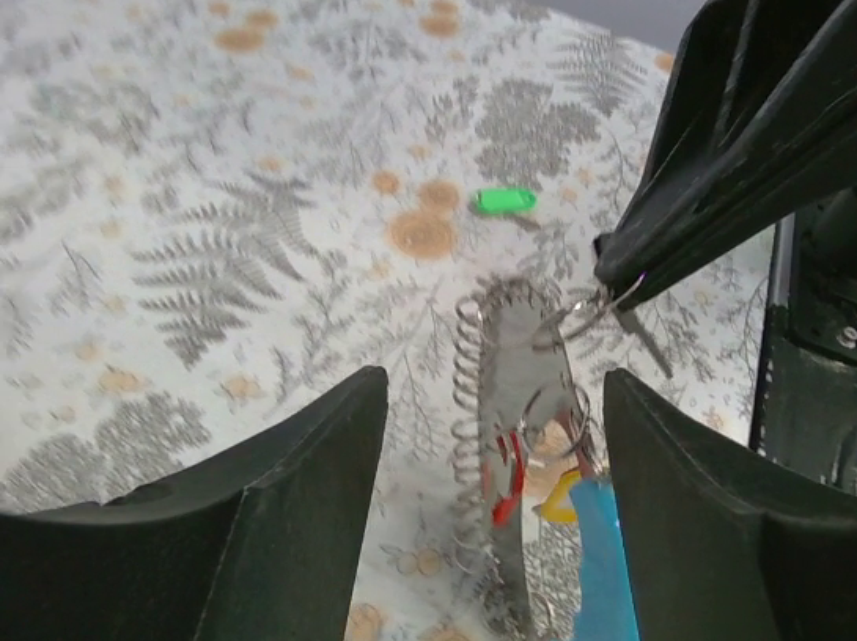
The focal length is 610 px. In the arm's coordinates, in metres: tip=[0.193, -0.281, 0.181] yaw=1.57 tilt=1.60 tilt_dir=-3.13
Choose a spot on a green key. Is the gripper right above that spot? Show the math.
Green key: at (494, 200)
Where the gripper would land: (434, 588)
Error right in the image ≈ 0.021 m
Error up in the image ≈ 0.258 m
Image right, in the arm's axes = (cos(yaw), sin(yaw)) = (cos(1.57), sin(1.57)) = (0.001, 1.000)
Image up, in the arm's axes = (-sin(yaw), cos(yaw)) = (-1.000, 0.001)
Move = error right · image right + error up · image up = 0.021 · (0.001, 1.000) + 0.258 · (-1.000, 0.001) = (-0.258, 0.021) m
Goal = tip + move = (0.193, -0.281) + (-0.258, 0.021) = (-0.065, -0.260) m
Length of the move = √((-0.258)² + 0.021²) = 0.259 m
Lined up (within 0.02 m)? 0.259 ≥ 0.02, so no
